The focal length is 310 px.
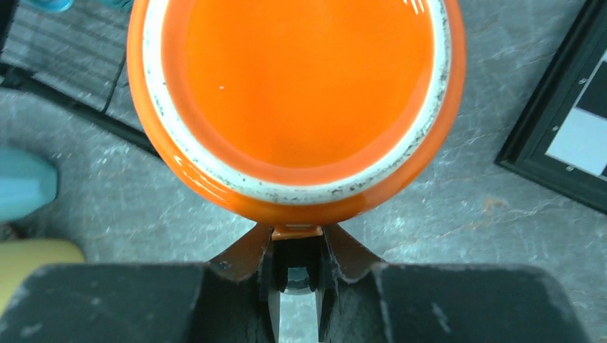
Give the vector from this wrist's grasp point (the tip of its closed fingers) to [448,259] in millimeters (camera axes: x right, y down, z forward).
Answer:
(127, 58, 115)

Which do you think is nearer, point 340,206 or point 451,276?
point 451,276

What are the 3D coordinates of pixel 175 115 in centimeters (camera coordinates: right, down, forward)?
(-3.5, -1.6, 8.6)

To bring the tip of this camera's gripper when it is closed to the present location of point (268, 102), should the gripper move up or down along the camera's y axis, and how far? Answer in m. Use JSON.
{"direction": "up", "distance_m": 0.038}

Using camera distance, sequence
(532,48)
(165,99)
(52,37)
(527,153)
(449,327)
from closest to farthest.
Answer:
(449,327), (165,99), (527,153), (532,48), (52,37)

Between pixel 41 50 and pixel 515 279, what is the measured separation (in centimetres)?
46.0

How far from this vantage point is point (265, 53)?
93 mm

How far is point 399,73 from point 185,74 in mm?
63

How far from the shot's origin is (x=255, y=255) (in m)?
0.082

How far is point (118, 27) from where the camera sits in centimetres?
31.8

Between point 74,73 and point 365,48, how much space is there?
367 mm

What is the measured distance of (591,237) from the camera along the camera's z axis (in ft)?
0.796

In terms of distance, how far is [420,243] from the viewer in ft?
0.882

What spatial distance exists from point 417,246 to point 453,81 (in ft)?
0.692

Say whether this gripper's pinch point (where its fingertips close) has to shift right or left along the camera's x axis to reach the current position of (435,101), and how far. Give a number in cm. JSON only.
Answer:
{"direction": "right", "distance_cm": 3.9}

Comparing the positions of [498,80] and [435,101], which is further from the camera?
[498,80]

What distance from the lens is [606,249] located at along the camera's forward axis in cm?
24.1

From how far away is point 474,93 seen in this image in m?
0.258

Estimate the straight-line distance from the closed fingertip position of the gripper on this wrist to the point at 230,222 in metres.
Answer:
0.173

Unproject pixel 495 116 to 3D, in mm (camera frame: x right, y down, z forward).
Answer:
(161, -47, 255)

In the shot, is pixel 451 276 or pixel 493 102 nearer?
pixel 451 276

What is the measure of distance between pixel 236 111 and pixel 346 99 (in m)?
0.033

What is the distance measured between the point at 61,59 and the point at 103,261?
0.226m

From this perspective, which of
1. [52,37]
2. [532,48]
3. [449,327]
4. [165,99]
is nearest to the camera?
[449,327]

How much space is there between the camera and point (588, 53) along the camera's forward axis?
8.27 inches

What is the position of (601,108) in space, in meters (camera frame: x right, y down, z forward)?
(0.203, -0.044, 0.208)

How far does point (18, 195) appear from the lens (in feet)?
0.975
